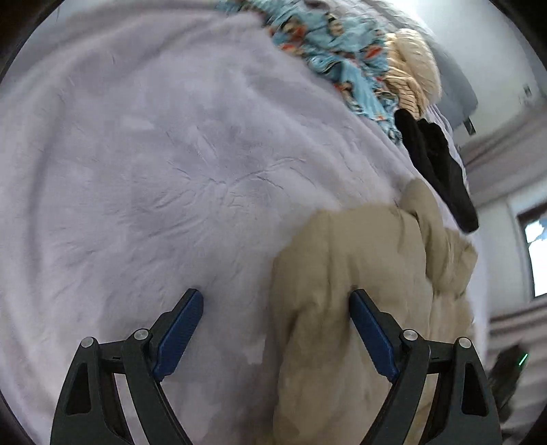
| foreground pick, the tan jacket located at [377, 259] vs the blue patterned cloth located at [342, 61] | tan jacket |
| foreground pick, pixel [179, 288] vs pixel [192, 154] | pixel [179, 288] |
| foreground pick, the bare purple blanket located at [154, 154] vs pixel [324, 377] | pixel [324, 377] |
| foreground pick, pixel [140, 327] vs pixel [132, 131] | pixel [140, 327] |
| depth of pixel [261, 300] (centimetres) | 13.7 |
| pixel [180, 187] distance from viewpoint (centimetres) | 13.0 |
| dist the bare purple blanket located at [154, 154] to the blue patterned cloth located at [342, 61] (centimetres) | 29.7 |
